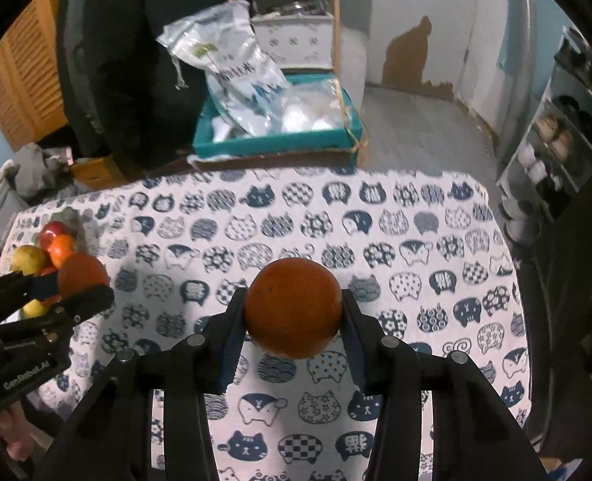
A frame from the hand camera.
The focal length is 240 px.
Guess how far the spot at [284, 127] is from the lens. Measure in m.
About 0.456 metres.

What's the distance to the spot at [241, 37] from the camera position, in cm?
About 40.2 centimetres.

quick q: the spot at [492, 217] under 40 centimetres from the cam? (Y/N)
Y.

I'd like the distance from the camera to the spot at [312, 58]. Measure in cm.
About 53.6 centimetres.

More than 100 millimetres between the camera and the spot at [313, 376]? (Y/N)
Y.

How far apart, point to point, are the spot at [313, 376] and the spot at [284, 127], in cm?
About 44.0 centimetres.

